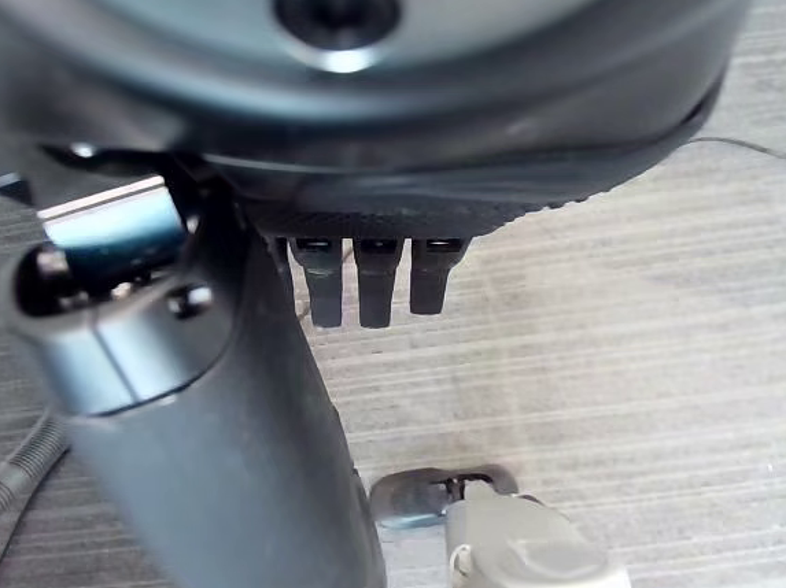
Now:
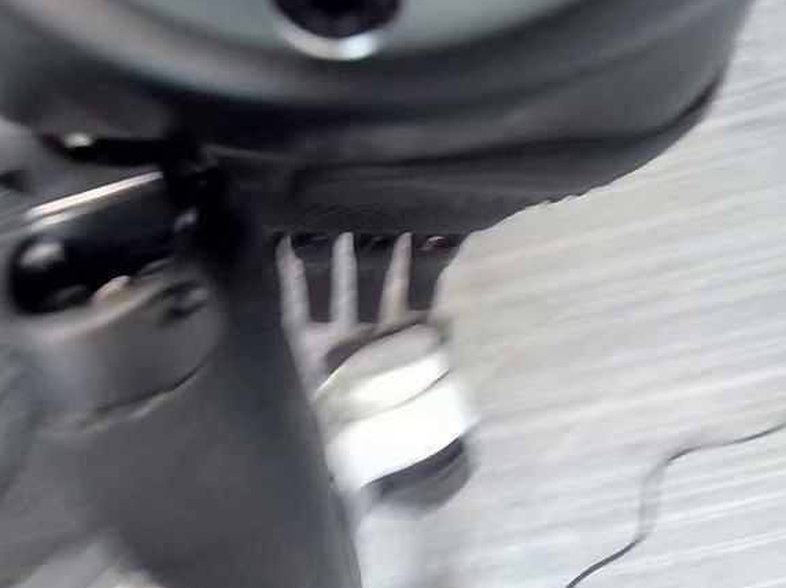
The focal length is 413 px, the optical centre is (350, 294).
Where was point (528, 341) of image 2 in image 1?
[628, 506]
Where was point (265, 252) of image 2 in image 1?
on the gripper
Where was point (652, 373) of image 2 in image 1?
[763, 559]
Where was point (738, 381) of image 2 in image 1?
out of view
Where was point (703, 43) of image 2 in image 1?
on the gripper
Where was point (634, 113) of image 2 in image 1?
on the gripper
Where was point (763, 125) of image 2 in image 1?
out of view
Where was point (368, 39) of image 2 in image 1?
moved
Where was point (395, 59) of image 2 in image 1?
moved
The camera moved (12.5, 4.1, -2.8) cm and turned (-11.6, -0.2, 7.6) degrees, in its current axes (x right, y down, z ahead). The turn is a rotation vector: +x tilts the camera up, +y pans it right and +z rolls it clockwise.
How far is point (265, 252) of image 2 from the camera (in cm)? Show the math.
In image 1: it moves with the camera, so can't triangulate
Depth ≈ 6.3 cm
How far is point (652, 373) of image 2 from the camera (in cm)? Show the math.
In image 1: (763, 559)
Lens distortion: too large to triangulate
Depth ≈ 57.2 cm
